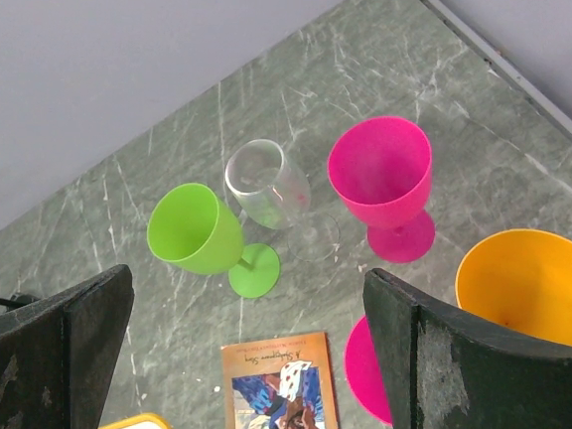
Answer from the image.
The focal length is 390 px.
Suppose the robot spins its wrist half a turn around the camera's viewing axis. Would the green goblet then appear right or left of the orange book?
right

Suppose the image is mirrored so that its left and right trade places. Is the green goblet then on the right or left side?
right

Treating the picture as a map oriented with north at the top, which is further south: the orange book or the green goblet?
the orange book

If the items were listed from top to bottom as they appear in the image, would the orange book come before the green goblet?
no

